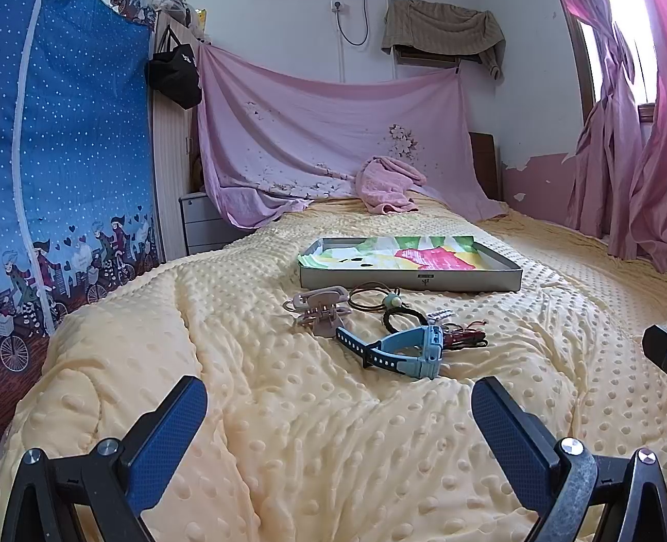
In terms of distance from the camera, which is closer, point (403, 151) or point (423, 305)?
point (423, 305)

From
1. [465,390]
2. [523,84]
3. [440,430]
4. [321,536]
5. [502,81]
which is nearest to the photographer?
[321,536]

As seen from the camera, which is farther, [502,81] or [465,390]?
[502,81]

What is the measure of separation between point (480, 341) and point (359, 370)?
5.28 inches

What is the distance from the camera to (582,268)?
731mm

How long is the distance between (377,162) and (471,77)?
1.029 m

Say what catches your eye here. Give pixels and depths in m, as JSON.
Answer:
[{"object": "pale bead", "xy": [392, 300], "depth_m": 0.368}]

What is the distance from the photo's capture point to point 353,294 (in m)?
0.410

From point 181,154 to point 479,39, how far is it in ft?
6.588

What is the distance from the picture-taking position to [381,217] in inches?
49.52

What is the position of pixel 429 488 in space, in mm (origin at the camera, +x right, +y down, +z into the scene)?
(56, 126, 146)

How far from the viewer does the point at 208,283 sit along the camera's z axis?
1.525 ft

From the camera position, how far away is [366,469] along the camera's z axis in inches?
6.59

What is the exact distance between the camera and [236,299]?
41.2cm

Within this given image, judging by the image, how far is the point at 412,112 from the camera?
1807 millimetres

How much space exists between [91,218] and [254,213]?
83.3 cm

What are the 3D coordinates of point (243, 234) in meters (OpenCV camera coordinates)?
(-0.460, -0.191, 1.574)

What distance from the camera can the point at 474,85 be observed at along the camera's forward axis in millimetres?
1757
